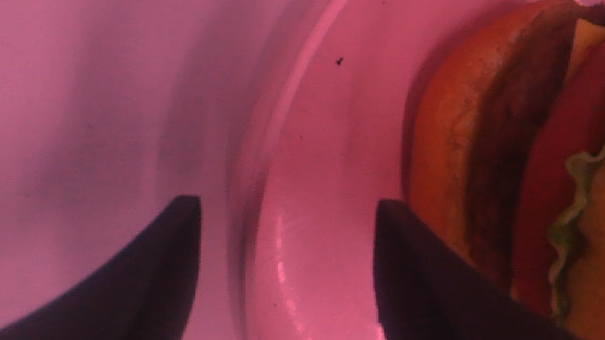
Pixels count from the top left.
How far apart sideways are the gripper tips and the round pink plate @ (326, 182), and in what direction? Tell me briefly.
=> 0.010 m right, approximately.
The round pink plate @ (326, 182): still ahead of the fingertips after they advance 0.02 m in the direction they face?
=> Yes
